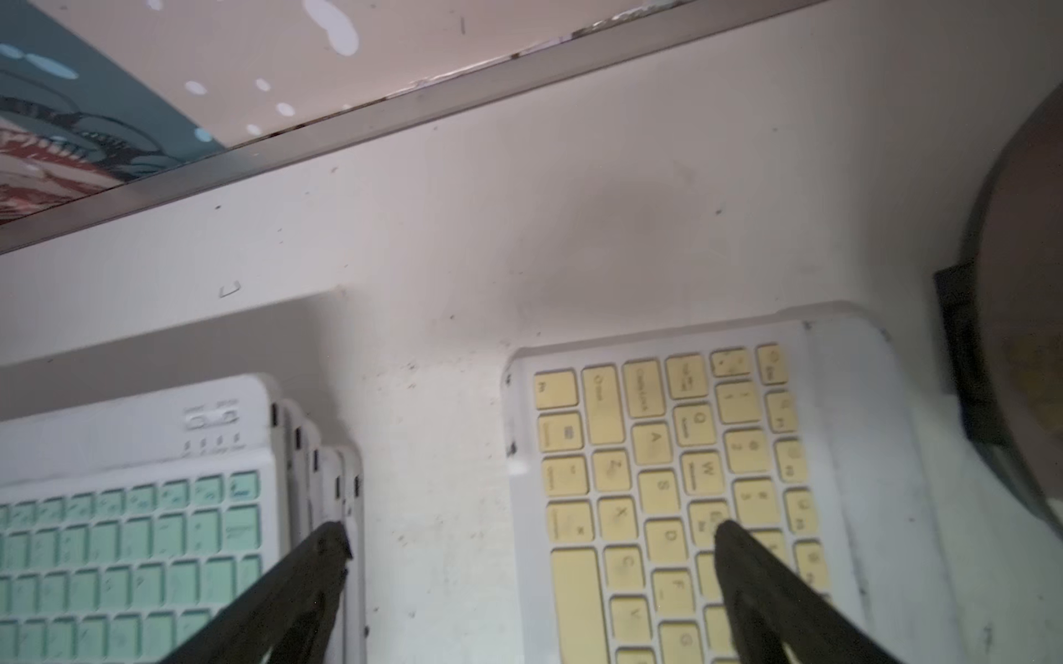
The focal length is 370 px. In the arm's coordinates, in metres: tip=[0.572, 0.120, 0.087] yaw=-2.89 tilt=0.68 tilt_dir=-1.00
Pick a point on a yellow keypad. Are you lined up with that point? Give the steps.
Yellow keypad: at (555, 385)
Where the gripper would land if it went straight down: (568, 487)
Error right in the image ≈ -0.005 m
Error up in the image ≈ 0.038 m
Image right, in the arm's axes = (cos(yaw), sin(yaw)) = (cos(-2.89), sin(-2.89)) = (-0.969, -0.249)
Image up, in the arm's axes = (-sin(yaw), cos(yaw)) = (0.249, -0.969)
Move = error right × image right + error up × image up = -0.005 × (-0.969, -0.249) + 0.038 × (0.249, -0.969) = (0.014, -0.036) m
New position = tip + move = (0.572, 0.120) + (0.014, -0.036) = (0.586, 0.084) m
Distance to move = √(0.014² + (-0.036)²) = 0.039 m
Lined up (within 0.02 m)? 0.039 ≥ 0.02, so no
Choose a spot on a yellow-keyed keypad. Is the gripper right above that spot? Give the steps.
Yellow-keyed keypad: at (695, 430)
Where the gripper would land if it went straight down: (568, 487)
Error right in the image ≈ 0.050 m
Error up in the image ≈ 0.022 m
Image right, in the arm's axes = (cos(yaw), sin(yaw)) = (cos(-2.89), sin(-2.89)) = (-0.969, -0.249)
Image up, in the arm's axes = (-sin(yaw), cos(yaw)) = (0.249, -0.969)
Move = error right × image right + error up × image up = 0.050 × (-0.969, -0.249) + 0.022 × (0.249, -0.969) = (-0.043, -0.034) m
New position = tip + move = (0.572, 0.120) + (-0.043, -0.034) = (0.529, 0.086) m
Distance to move = √((-0.043)² + (-0.034)²) = 0.055 m
Lined up (within 0.02 m)? 0.055 ≥ 0.02, so no
